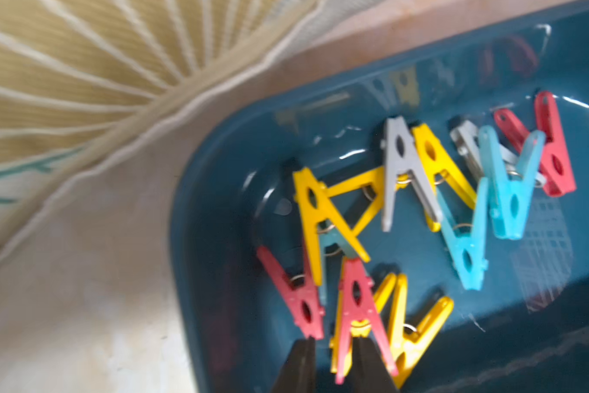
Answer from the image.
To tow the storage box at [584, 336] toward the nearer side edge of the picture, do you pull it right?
yes
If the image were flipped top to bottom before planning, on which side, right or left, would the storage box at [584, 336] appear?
right
